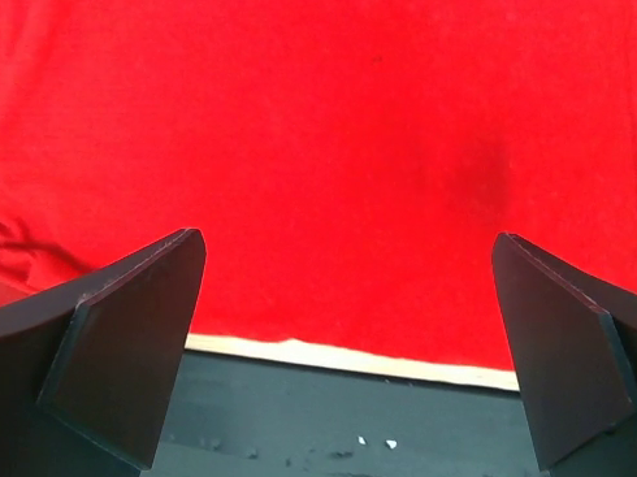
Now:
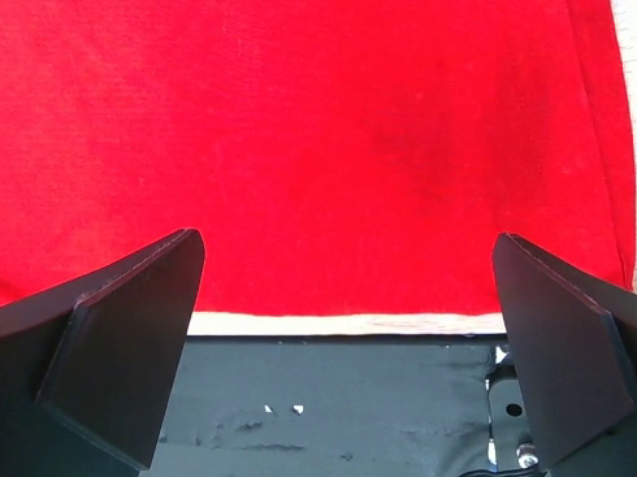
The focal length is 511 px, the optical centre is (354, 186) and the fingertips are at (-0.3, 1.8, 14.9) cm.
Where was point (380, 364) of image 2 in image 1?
[475, 412]
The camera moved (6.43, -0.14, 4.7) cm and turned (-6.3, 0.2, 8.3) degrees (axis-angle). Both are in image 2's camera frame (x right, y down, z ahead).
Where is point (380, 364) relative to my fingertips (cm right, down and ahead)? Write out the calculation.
Match in image 1: (475, 412)
Lens distortion: small
Corrected for the turn = (475, 412) rotated by (6.3, -0.2, -8.3) degrees = (495, 329)
Parallax in x = 495 - 380 = 115 px
Pixels from centre = 495 - 354 = 141 px
Depth = (focal length * move right - pixels from centre * move ahead) / parallax = (511 * 6.43 - 141 * 4.7) / 115 = (3285.73 - 662.7) / 115 = 2623.03 / 115 = 22.8 cm
Right of the camera = (x - centre x) * depth / focal length = (380 - 354) * 22.8 / 511 = 1.2 cm
Down from the camera = (y - centre y) * depth / focal length = (364 - 186) * 22.8 / 511 = 7.9 cm
From the fingertips = (right, down, depth) - fingertips = (1.2, 7.9, 22.8) - (-0.3, 1.8, 14.9) = (1.5, 6.1, 7.9) cm
Would the fingertips close on that exact spot? no
